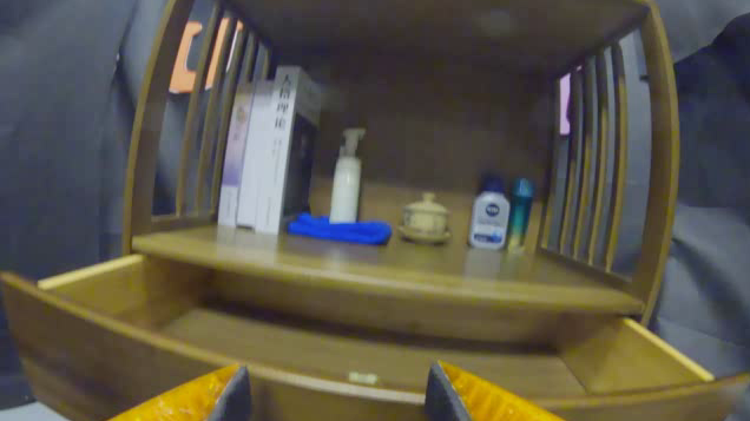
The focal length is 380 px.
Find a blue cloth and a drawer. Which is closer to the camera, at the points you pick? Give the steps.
Blue cloth: at (310, 225), depth ~ 53.1 cm
Drawer: at (100, 341), depth ~ 16.6 cm
Compare the depths: 16.6 < 53.1
Closer to the camera: drawer
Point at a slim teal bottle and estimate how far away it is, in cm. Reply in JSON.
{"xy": [520, 184], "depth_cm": 60.0}
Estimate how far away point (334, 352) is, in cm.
38.4
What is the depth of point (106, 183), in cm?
108.1
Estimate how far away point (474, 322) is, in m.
0.440
